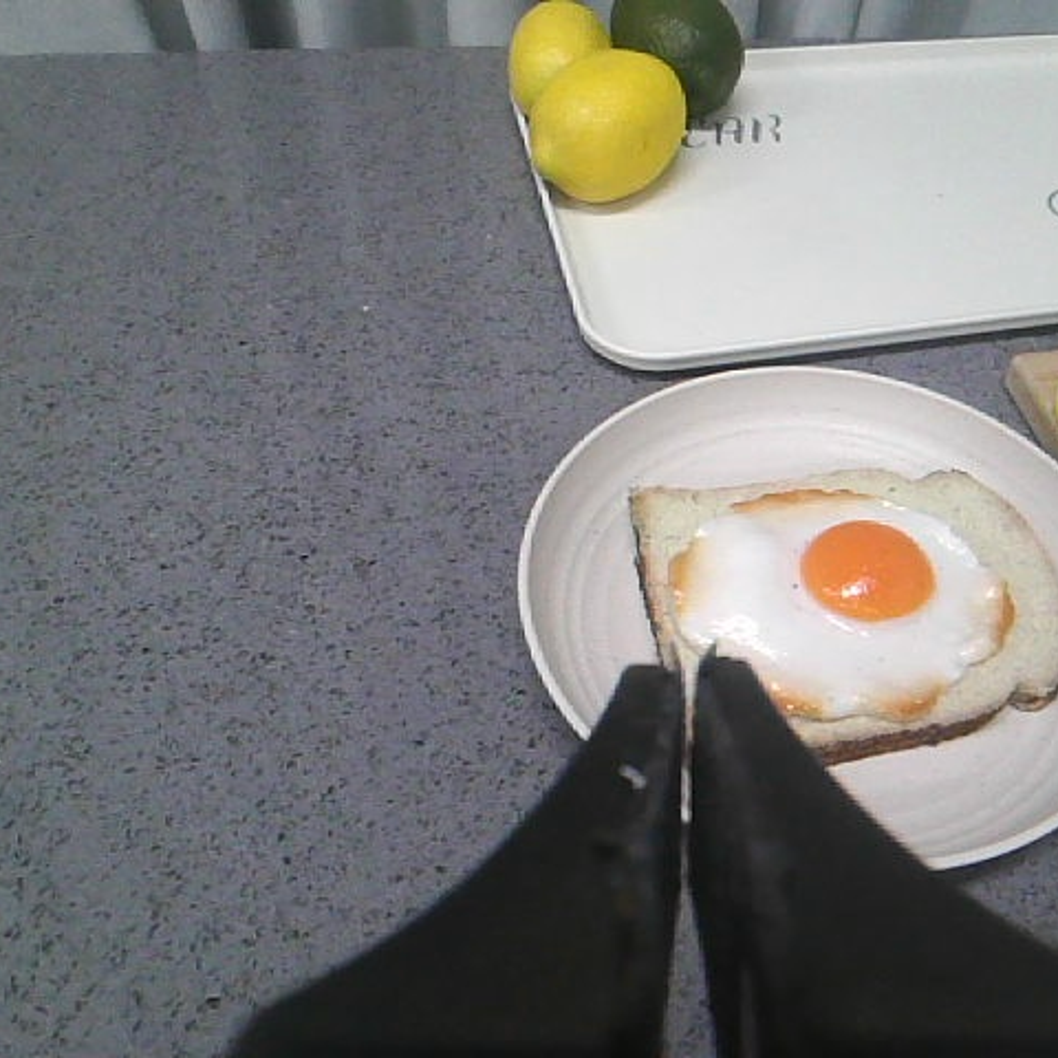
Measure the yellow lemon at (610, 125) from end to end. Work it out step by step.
True size ≈ 7.3 cm
Opposite edges: (530, 125), (684, 125)
Size in pixels = 684 − 530 = 154 px
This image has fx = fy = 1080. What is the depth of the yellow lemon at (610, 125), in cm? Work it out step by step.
Distance from the camera = focal length × true size ÷ size in pixels = 1080 × 7.3 ÷ 154 = 51.2 cm
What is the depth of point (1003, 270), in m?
0.511
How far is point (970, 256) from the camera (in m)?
0.517
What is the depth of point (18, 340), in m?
0.436
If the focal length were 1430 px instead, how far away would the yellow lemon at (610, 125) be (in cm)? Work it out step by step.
Distance from the camera = focal length × true size ÷ size in pixels = 1430 × 7.3 ÷ 154 = 67.8 cm
